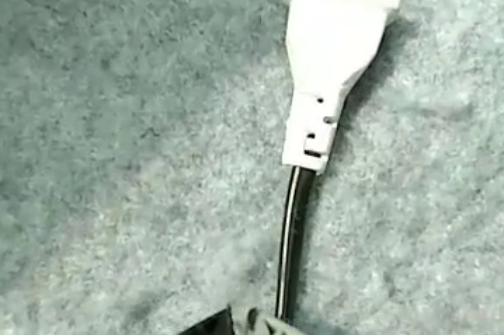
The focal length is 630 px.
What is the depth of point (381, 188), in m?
0.136
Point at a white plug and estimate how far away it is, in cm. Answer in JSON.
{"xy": [339, 16], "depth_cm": 13.2}
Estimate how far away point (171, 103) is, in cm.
13.8
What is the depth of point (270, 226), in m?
0.136
